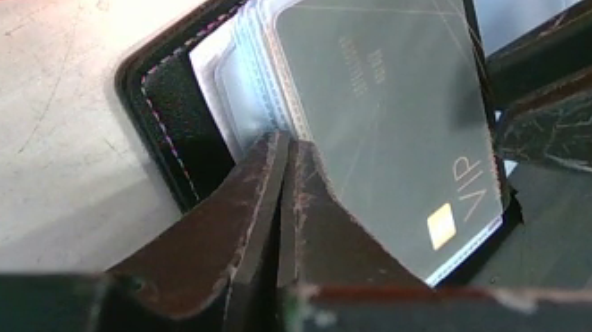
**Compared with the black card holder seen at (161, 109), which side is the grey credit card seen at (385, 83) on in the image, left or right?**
right

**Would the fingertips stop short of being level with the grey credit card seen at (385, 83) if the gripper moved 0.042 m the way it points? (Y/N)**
N

